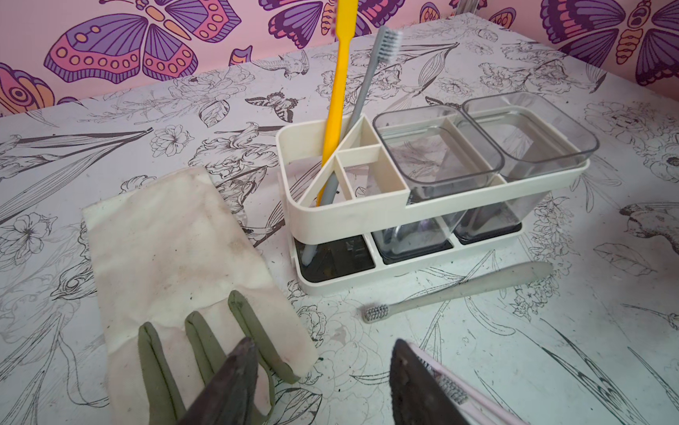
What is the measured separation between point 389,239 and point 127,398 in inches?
8.56

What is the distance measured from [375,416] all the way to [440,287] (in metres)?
0.112

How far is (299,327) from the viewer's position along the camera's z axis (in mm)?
211

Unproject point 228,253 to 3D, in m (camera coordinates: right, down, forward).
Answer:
(-0.104, 0.035, 0.241)

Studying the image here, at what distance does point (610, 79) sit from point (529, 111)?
43.4 centimetres

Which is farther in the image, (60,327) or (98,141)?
(98,141)

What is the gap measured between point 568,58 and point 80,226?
83.0 cm

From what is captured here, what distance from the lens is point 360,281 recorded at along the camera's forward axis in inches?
9.37

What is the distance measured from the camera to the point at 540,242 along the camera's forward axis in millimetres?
283

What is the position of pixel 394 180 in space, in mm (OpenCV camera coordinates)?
(34, -20, 171)

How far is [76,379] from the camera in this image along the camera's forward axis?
0.616ft

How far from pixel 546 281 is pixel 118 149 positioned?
50.8 cm

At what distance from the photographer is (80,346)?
0.656 feet

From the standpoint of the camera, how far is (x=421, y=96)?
0.442 meters

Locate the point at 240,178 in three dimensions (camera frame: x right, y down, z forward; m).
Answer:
(-0.120, -0.039, 0.313)

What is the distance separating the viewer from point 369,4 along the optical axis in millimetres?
579

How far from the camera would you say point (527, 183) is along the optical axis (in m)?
0.192

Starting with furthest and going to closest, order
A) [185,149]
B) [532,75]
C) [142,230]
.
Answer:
[532,75], [185,149], [142,230]

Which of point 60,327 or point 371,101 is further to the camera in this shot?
point 371,101

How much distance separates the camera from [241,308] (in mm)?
213

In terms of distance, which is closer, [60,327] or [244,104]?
[60,327]

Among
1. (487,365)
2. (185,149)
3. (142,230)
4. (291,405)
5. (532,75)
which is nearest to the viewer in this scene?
(291,405)

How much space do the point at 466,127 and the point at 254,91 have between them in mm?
350
